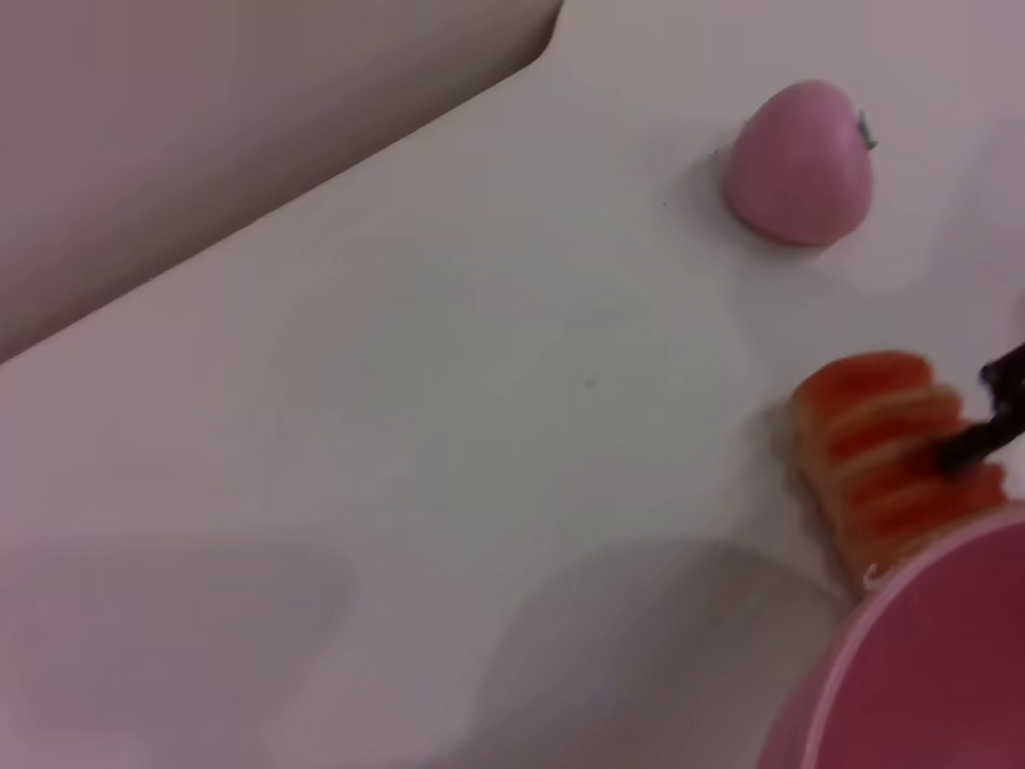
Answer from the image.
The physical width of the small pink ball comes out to 6 cm.
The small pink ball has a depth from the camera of 39 cm.
